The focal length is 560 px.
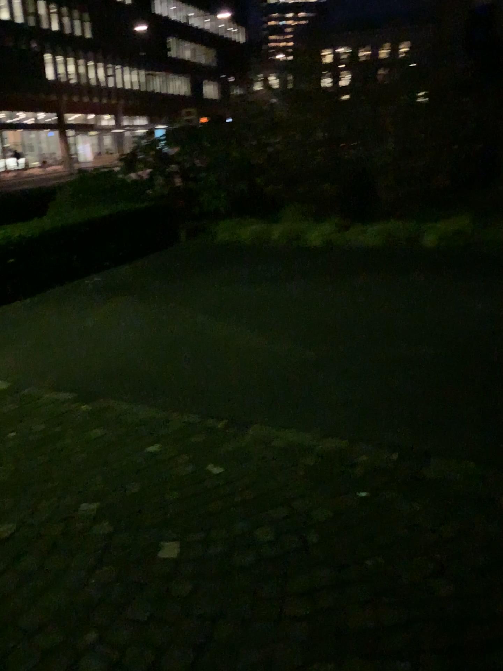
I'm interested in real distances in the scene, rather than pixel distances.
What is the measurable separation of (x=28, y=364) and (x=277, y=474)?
2455 millimetres

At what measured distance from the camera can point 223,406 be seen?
3.37 metres

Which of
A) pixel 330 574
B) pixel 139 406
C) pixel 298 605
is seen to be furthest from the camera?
pixel 139 406

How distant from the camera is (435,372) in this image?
3703 mm

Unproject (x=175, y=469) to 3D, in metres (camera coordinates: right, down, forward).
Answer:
(-0.36, 0.69, 2.72)

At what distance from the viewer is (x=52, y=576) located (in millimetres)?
2057

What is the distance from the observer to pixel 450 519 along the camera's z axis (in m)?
2.25

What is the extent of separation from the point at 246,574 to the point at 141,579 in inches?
15.0

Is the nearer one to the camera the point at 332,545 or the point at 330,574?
the point at 330,574

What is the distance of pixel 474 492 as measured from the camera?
7.95 feet

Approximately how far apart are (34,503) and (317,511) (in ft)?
4.12

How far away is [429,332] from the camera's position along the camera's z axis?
4.46 metres

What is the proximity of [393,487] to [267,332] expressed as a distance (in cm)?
235

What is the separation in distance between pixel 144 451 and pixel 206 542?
835mm

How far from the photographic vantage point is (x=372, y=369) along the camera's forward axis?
379 centimetres

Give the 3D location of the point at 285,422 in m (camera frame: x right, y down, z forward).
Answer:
(0.20, 0.53, 3.14)

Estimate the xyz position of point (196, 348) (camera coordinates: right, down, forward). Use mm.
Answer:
(-425, 161, 4395)

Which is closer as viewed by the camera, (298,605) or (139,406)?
(298,605)

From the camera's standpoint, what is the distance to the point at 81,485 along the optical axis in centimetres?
262

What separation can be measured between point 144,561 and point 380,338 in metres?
2.80

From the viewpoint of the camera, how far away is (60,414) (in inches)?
133

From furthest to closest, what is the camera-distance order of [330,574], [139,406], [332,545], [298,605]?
[139,406] → [332,545] → [330,574] → [298,605]
